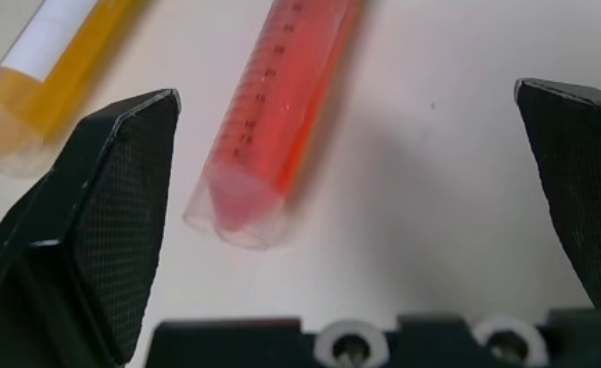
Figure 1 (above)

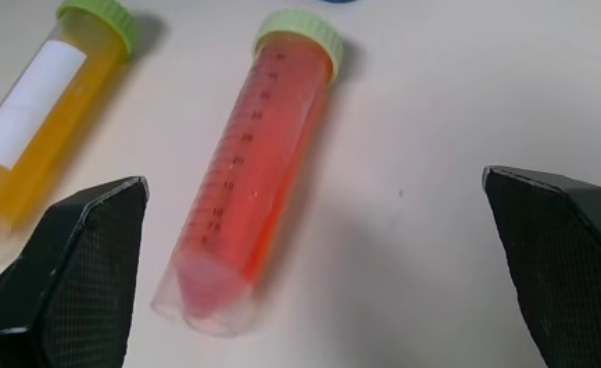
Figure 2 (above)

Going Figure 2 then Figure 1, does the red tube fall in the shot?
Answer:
No.
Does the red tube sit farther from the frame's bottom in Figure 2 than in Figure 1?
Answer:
No.
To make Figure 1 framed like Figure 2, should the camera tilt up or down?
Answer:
Up.
